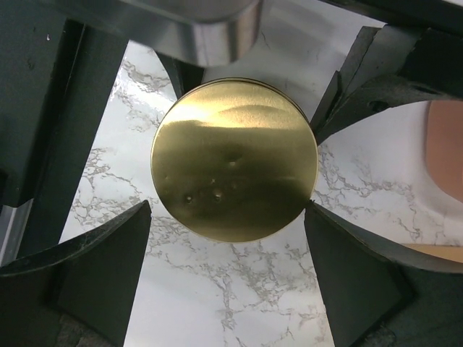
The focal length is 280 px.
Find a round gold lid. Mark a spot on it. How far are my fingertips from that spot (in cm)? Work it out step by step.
Where the fingertips would meet: pixel (226, 213), depth ≈ 14.9 cm
Round gold lid: pixel (235, 157), depth ≈ 13.5 cm
Ahead = object depth - fingertip depth = 13.5 - 14.9 = -1.4 cm
Right of the fingertips ≈ 0.4 cm
Down from the fingertips ≈ -2.9 cm
Total distance = sqrt(ahead^2 + right^2 + down^2) = sqrt((-1.4)^2 + 0.4^2 + (-2.9)^2) = 3.2 cm
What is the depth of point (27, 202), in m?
0.23
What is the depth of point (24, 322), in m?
0.06
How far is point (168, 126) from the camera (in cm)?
13.5
